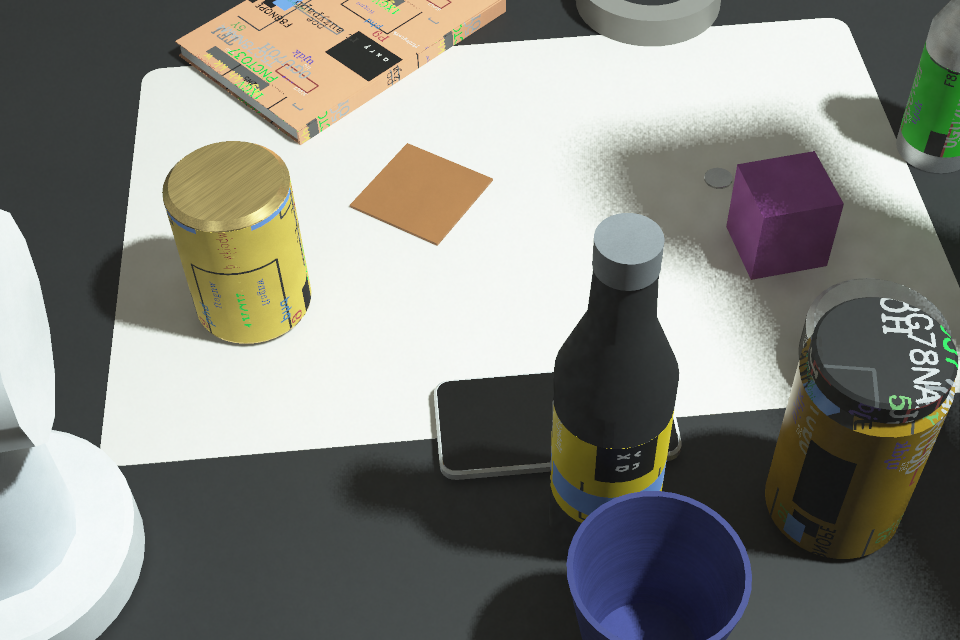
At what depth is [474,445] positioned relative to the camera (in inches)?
29.92

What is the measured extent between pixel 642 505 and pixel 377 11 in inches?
20.29

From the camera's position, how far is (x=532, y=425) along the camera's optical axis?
768 mm

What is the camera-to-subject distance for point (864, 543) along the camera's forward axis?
70.0 centimetres

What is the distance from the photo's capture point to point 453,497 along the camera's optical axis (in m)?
0.748

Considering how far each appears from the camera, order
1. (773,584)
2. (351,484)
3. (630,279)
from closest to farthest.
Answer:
1. (630,279)
2. (773,584)
3. (351,484)

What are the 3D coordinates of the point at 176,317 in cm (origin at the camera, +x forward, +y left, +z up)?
(83.7, 19.4, 0.2)

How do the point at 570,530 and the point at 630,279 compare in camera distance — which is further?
the point at 570,530

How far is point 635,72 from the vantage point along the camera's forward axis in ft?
3.210

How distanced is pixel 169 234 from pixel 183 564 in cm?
25.4

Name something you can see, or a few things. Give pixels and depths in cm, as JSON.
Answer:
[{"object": "block", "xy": [783, 215], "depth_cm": 80.4}, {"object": "jar", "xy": [859, 425], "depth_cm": 62.3}]

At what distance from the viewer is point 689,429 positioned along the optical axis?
774 millimetres

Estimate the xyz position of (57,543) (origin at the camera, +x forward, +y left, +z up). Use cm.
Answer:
(68.0, 21.9, -11.6)

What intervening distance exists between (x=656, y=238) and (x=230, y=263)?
11.73 inches

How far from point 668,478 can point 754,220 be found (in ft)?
0.585

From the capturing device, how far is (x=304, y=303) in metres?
0.825

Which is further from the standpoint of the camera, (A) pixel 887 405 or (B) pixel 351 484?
(B) pixel 351 484

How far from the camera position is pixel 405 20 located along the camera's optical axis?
100.1 cm
